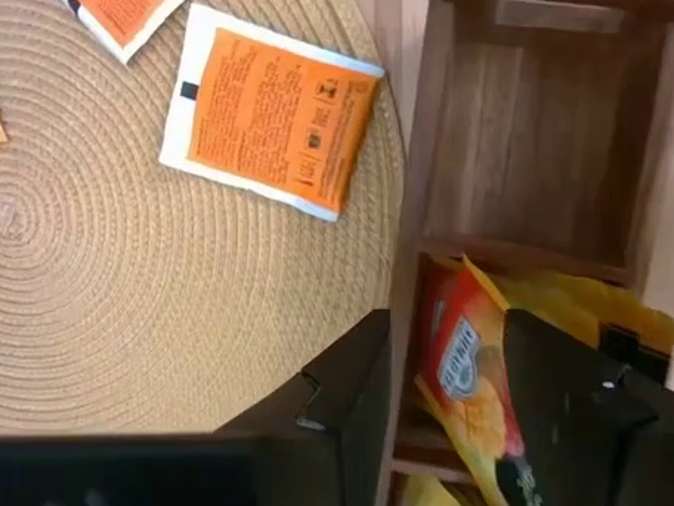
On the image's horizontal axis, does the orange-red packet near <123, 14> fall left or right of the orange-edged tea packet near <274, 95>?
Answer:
left
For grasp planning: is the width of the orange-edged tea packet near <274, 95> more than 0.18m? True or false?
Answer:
False.
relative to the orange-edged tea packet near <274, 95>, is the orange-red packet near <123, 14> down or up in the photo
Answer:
up
